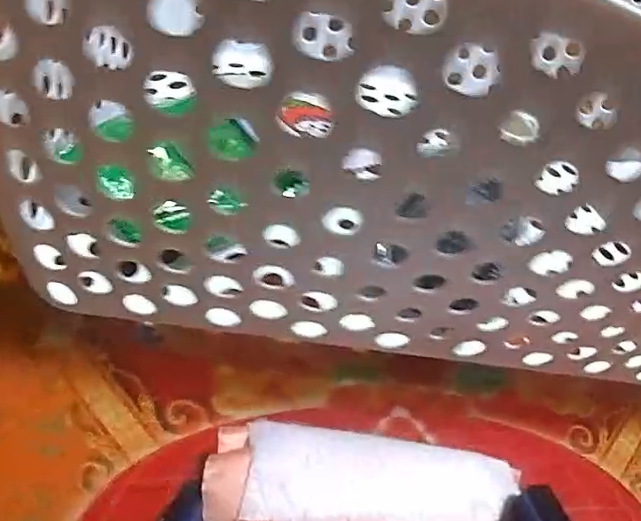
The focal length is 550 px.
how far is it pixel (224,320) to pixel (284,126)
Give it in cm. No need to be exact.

7

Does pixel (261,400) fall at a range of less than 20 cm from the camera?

yes

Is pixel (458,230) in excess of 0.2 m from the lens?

no

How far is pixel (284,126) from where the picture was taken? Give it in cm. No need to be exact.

9

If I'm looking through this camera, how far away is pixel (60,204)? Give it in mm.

110

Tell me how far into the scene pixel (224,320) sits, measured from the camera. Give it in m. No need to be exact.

0.14

